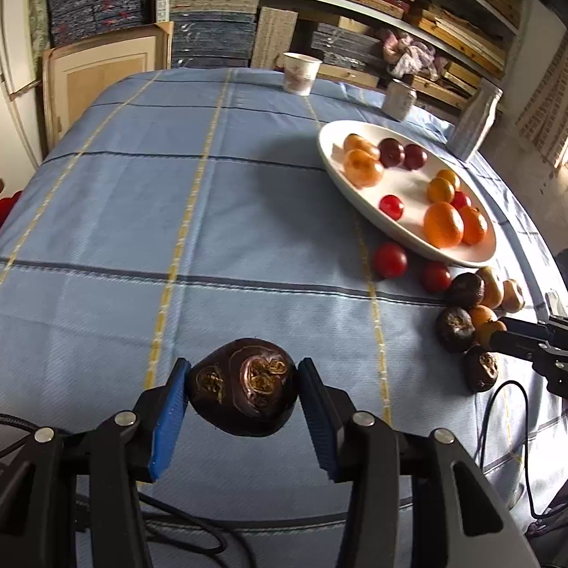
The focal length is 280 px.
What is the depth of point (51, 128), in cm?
96.0
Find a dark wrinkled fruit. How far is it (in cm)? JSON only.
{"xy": [243, 395], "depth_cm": 10.0}
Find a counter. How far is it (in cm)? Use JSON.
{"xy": [156, 224], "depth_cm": 22.6}
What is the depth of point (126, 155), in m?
0.27
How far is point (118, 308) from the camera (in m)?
0.18
